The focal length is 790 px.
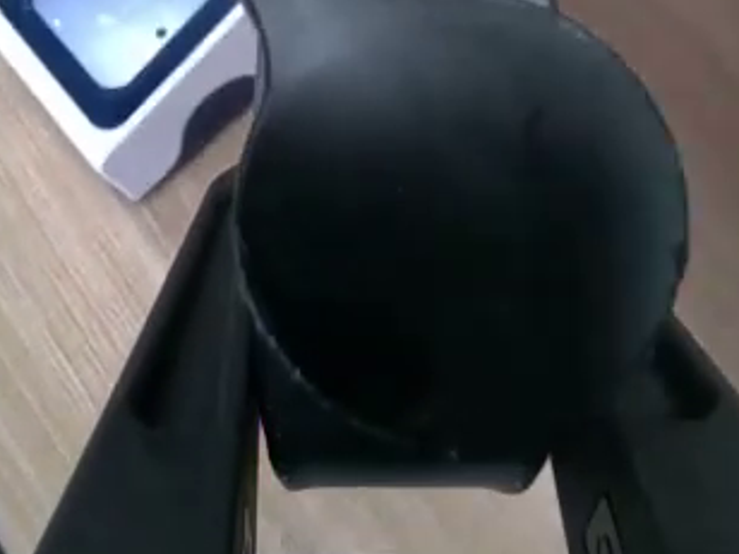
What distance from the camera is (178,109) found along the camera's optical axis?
0.969 ft

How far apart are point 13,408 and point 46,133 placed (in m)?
0.118

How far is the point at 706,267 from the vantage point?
29.2 centimetres

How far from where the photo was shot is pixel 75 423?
31.4 centimetres

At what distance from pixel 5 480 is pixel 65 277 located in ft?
0.283

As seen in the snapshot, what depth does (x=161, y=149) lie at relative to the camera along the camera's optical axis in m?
0.308

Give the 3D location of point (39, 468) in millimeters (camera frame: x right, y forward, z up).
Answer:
(-134, 314, -78)

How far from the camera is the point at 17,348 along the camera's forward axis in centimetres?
31.9

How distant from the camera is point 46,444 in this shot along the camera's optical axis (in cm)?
31.4

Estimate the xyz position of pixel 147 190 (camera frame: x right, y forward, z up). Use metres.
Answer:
(-0.094, 0.325, 0.037)

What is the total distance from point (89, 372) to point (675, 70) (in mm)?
257

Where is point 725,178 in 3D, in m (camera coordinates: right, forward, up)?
(0.130, 0.293, 0.037)

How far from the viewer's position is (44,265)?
0.321m

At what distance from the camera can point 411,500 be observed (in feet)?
1.014

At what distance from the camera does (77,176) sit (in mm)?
326
